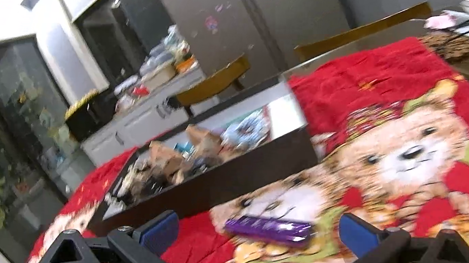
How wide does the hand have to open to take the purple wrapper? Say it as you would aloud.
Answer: twenty millimetres
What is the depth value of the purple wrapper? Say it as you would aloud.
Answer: one hundred eighty millimetres
